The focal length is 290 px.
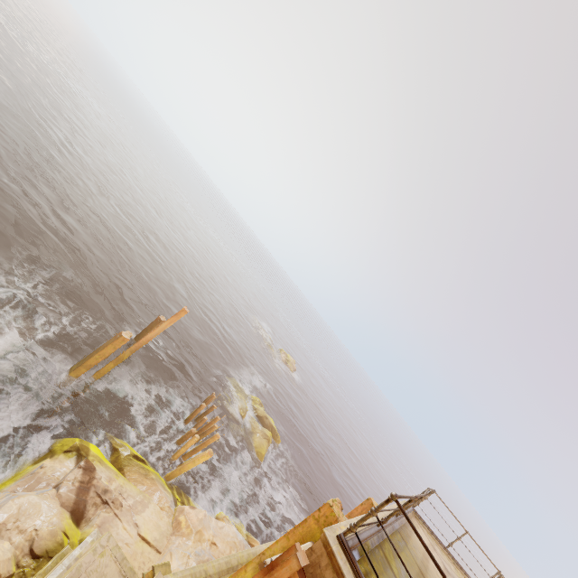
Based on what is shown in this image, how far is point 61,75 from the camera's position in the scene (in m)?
57.4

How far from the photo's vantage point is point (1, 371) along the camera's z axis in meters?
10.8

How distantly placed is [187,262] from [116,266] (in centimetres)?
1904

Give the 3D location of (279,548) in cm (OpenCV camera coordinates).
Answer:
(-18, 482, 537)

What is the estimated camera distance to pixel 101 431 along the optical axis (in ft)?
39.6

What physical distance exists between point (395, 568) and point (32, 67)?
6686 cm

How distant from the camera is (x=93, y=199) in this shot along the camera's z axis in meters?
29.0

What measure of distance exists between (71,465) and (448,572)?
11.7 meters

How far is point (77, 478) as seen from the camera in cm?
848

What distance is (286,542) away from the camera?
537 centimetres

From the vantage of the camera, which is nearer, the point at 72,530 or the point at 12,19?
the point at 72,530

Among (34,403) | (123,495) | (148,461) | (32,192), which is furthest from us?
(32,192)

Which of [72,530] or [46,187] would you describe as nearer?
[72,530]

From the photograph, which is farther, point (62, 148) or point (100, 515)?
point (62, 148)

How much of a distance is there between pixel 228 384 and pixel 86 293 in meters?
12.6

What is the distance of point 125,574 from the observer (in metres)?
6.28

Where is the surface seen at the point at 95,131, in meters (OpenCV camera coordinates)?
(-33.01, -26.86, 49.25)

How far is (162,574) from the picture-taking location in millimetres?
7266

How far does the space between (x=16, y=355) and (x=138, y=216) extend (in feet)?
98.2

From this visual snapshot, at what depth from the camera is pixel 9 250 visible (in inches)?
596

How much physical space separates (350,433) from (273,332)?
25.9 m

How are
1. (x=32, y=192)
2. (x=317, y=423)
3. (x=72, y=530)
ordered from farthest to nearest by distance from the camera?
1. (x=317, y=423)
2. (x=32, y=192)
3. (x=72, y=530)

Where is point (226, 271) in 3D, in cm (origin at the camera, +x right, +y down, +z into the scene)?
(-1394, -391, 6419)
